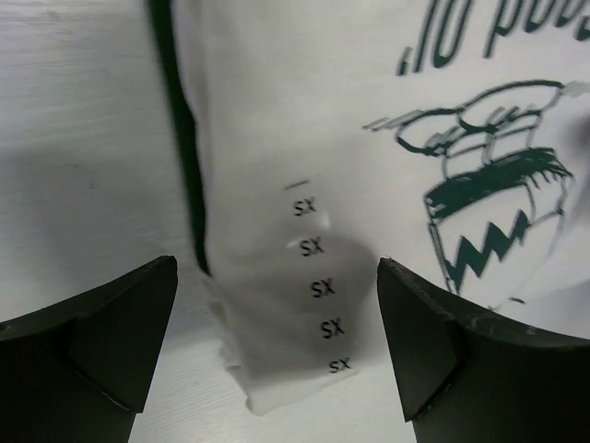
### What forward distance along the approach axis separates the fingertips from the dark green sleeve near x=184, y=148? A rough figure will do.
29 millimetres.

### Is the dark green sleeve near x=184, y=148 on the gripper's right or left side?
Left.

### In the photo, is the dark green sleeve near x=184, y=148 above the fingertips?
Yes.

